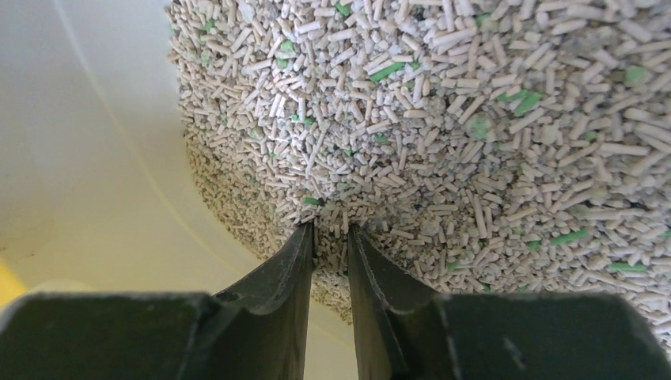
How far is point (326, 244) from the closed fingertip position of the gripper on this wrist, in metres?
0.008

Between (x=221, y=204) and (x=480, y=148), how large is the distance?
129mm

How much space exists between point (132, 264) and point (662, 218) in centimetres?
19.0

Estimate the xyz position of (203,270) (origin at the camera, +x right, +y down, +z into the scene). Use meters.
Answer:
(-0.065, 0.040, 0.169)

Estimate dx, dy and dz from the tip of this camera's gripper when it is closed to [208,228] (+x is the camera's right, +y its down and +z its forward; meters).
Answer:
(-0.063, 0.002, 0.027)

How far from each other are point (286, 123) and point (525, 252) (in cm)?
9.6

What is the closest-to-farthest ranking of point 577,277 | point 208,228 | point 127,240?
point 577,277 < point 127,240 < point 208,228

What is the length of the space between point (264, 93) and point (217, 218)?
84mm

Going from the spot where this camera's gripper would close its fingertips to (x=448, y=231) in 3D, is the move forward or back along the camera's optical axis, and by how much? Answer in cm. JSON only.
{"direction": "back", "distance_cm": 2.7}

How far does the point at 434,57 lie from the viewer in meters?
0.094

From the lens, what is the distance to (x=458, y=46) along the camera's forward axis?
9.1cm

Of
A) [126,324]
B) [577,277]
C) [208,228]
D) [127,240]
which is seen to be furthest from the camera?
[208,228]

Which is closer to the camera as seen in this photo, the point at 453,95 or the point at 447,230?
the point at 453,95

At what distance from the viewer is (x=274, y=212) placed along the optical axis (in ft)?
0.526

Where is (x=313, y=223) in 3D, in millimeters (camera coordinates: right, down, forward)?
(-9, 15, 152)

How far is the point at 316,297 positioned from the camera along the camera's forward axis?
0.168 metres

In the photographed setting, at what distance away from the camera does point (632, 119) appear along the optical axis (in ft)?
0.263

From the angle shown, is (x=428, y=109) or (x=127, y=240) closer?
(x=428, y=109)

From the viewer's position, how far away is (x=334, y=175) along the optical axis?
131 mm

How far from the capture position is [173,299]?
34mm

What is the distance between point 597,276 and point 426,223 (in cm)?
5.5

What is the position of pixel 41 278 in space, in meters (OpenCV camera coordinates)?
(-0.117, 0.035, 0.135)

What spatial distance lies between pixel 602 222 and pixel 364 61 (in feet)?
0.274

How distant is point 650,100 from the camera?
0.077 metres

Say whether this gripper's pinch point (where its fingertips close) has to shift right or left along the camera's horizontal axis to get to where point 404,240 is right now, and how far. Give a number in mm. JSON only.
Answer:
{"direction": "right", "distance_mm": 30}

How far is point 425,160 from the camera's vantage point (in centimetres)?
11.1

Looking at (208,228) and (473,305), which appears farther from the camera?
(208,228)
